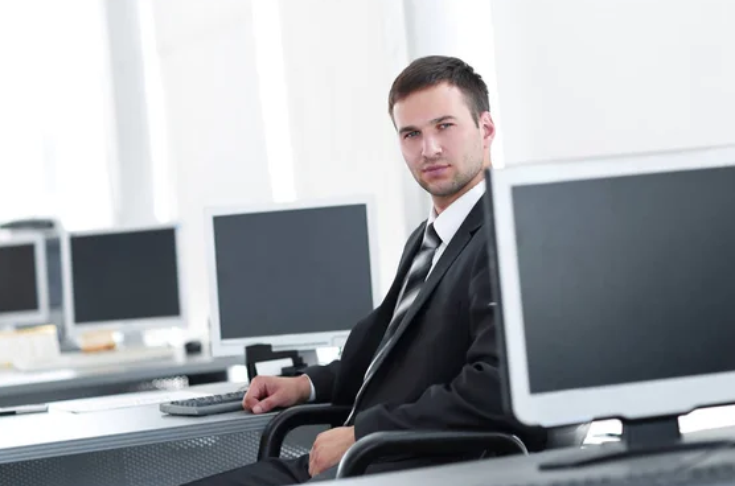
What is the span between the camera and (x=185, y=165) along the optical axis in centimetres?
676

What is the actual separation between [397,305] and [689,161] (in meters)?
1.04

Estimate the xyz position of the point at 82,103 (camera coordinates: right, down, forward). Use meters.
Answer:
(-1.93, -0.95, 7.91)

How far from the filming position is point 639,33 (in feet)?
9.52

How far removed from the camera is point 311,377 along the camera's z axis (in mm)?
2937

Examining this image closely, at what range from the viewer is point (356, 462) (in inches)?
83.7

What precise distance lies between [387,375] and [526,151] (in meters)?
1.24

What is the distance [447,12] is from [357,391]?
5.49 ft

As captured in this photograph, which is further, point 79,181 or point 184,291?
point 79,181

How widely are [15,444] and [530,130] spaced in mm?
1740

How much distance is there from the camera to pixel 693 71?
8.96ft

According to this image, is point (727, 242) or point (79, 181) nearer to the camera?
point (727, 242)

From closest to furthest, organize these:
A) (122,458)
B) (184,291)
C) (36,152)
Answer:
1. (122,458)
2. (184,291)
3. (36,152)

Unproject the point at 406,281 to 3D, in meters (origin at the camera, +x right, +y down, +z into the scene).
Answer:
(0.09, 0.09, 2.70)

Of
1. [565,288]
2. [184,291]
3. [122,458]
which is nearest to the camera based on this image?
[565,288]

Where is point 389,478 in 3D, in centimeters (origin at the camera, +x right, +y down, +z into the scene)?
(3, 37, 181)

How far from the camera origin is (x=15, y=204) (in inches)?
310

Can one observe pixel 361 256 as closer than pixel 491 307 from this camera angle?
No

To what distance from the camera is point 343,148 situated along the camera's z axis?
4908 millimetres

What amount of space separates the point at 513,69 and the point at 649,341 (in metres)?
1.93

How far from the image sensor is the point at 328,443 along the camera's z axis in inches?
95.0

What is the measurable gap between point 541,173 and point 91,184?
655 centimetres

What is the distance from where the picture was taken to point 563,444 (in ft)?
7.70
